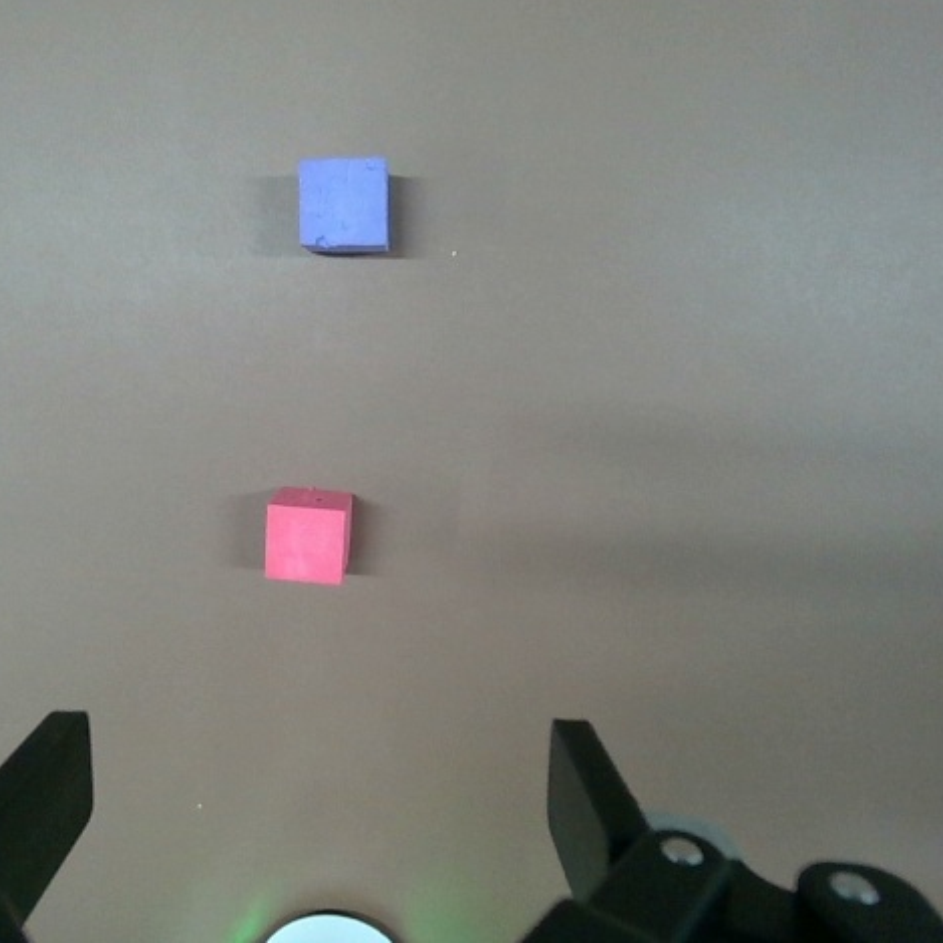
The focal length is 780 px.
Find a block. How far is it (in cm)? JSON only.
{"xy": [344, 190], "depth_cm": 54.5}
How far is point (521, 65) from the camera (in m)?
0.577
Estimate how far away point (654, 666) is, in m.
0.654
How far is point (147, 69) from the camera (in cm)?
59.2
